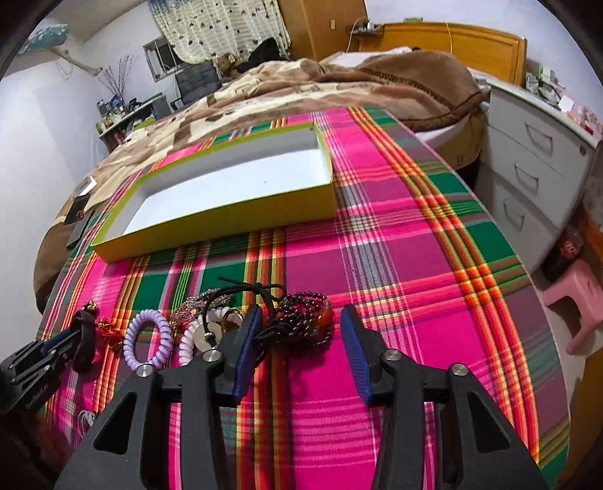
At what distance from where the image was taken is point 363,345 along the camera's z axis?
82 millimetres

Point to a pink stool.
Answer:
(580, 297)

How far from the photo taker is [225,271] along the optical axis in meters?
0.17

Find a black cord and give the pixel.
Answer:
(256, 288)

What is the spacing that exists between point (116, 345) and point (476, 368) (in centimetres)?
25.4

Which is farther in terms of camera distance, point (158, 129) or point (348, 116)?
point (158, 129)

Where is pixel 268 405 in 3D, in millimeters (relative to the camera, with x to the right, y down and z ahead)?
(-17, 81, 104)

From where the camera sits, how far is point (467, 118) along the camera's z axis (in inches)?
18.75

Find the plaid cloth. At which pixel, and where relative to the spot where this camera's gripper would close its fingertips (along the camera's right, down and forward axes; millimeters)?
(414, 264), offset (76, -29, 13)

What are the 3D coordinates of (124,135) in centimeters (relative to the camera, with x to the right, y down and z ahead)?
(-189.5, -127.4, 173.0)

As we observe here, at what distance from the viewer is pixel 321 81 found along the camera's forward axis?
90.9 centimetres

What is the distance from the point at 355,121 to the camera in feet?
1.04

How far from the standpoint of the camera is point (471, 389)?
0.05 metres

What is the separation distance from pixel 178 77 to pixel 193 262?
2712mm

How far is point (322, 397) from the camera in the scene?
0.335ft

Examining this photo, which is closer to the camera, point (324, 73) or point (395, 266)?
point (395, 266)

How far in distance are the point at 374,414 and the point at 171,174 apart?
1.181 ft

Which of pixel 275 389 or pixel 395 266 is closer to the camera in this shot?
pixel 275 389

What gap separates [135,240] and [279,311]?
0.557 feet

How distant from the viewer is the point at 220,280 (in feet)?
0.54

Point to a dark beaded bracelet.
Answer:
(305, 316)
